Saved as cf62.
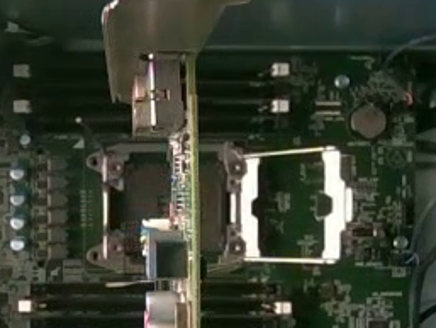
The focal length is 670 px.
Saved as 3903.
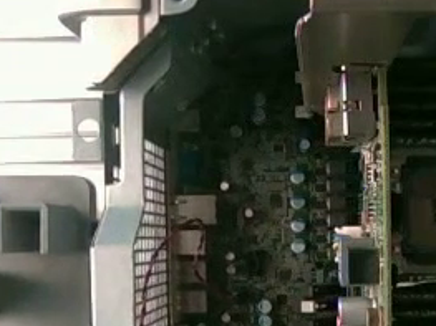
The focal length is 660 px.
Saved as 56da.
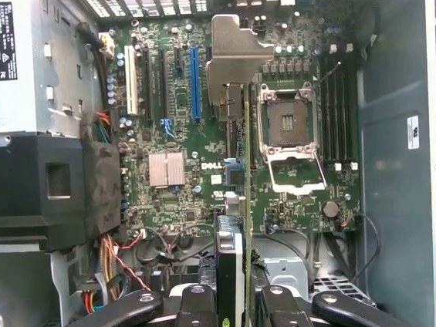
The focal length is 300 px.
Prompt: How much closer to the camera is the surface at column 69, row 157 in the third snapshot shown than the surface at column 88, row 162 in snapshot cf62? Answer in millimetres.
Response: 121 mm

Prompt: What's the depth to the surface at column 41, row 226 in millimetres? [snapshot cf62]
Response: 384 mm

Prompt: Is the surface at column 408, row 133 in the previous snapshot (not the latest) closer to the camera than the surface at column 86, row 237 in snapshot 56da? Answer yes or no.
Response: No

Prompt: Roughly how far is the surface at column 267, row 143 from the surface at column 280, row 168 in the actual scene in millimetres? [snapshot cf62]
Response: 17 mm

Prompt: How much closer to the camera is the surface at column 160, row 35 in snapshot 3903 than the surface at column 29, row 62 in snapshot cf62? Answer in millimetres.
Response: 111 mm

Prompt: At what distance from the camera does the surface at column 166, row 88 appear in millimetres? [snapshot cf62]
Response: 147 mm

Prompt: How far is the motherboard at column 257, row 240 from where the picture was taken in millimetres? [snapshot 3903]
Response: 394 mm

